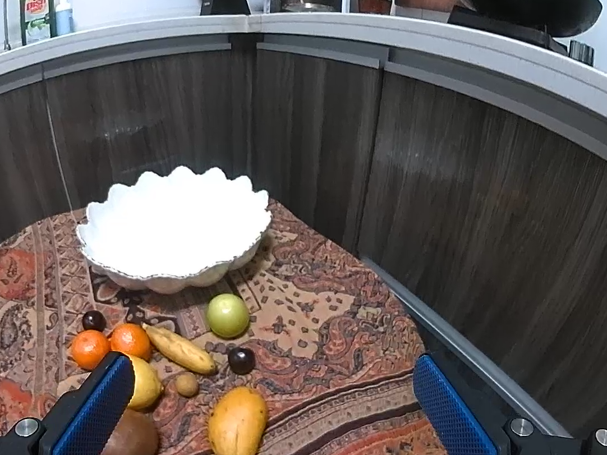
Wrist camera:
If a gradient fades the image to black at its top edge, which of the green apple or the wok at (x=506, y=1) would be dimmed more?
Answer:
the wok
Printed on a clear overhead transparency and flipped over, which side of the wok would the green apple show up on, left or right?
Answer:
right
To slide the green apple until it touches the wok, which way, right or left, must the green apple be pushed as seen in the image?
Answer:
right
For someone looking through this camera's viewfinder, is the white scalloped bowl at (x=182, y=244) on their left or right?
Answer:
left
